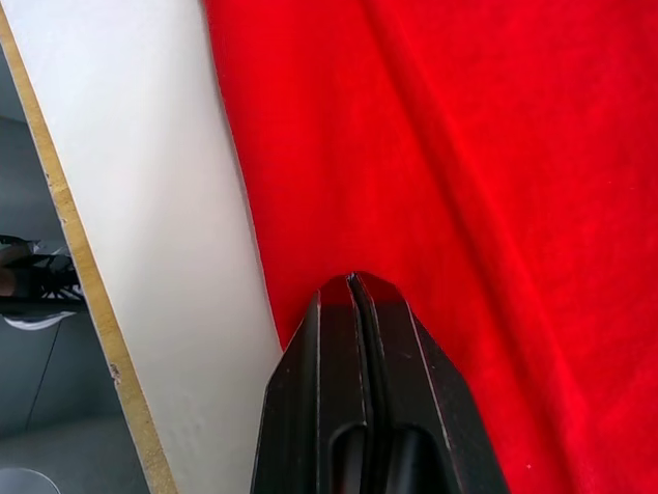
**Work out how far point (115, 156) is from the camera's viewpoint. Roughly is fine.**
Roughly 4 in.

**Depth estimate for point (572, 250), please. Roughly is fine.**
Roughly 4 in from the viewpoint.

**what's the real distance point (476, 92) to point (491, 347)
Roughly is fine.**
I get 3 in.

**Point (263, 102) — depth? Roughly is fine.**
4 in from the camera.

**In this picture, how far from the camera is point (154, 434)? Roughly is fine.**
3 in, roughly.

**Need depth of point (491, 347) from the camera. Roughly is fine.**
That's 4 in.

